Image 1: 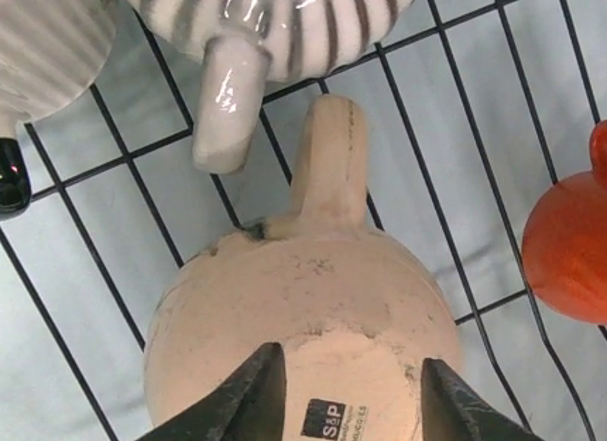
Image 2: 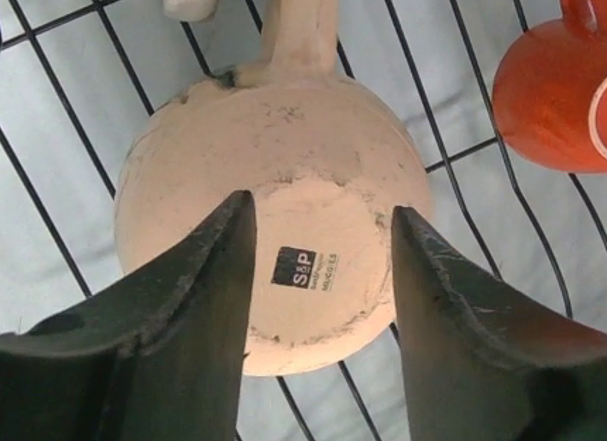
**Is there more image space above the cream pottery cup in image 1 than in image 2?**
Yes.

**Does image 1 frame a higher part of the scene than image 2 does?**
Yes.

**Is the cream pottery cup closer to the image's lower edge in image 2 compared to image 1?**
No.

